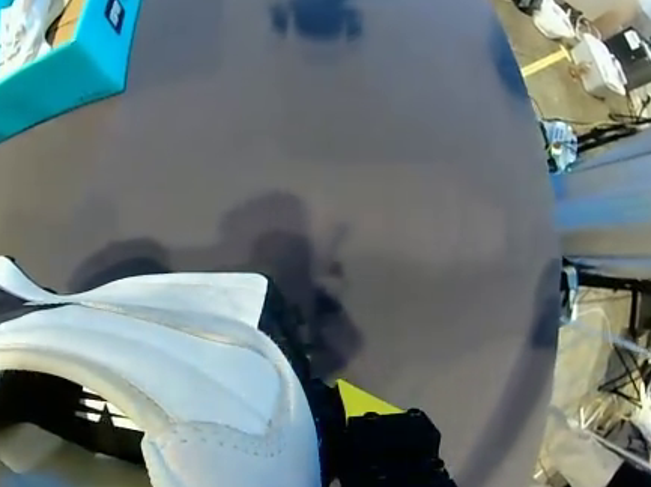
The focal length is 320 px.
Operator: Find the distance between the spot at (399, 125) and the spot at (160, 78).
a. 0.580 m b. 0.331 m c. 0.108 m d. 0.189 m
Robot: b
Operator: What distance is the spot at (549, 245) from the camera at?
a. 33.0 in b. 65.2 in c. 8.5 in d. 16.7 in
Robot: d
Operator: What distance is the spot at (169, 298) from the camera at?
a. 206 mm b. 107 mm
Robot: b
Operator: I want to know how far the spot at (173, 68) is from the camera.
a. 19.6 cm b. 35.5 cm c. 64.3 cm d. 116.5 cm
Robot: b
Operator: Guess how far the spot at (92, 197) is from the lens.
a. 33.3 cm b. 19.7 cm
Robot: a
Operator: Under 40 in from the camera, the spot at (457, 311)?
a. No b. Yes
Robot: b
